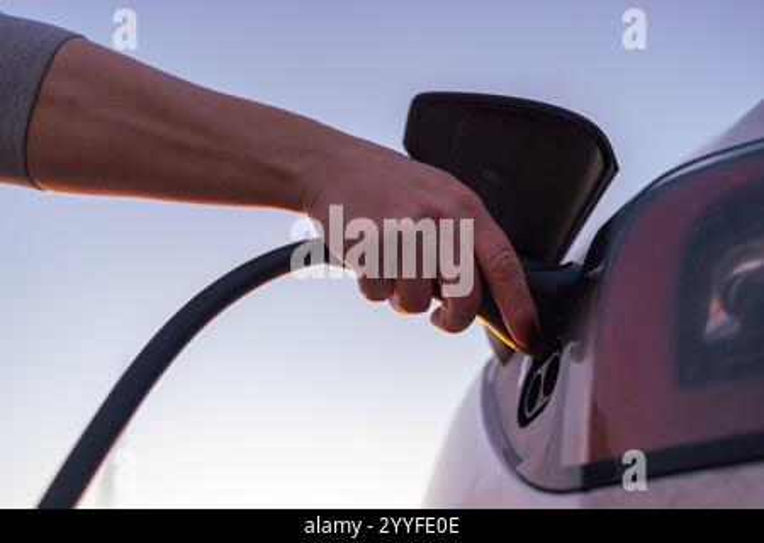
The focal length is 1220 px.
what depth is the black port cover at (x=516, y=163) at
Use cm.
About 93.9 cm from the camera.
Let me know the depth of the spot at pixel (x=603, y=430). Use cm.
Around 76.5 cm.
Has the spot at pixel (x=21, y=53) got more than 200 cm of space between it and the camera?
No.
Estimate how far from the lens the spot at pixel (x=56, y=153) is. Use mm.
I'd estimate 878 mm.
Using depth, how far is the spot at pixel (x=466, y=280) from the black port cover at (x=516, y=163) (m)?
About 0.133 m.
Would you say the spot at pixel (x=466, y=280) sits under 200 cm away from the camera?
Yes.
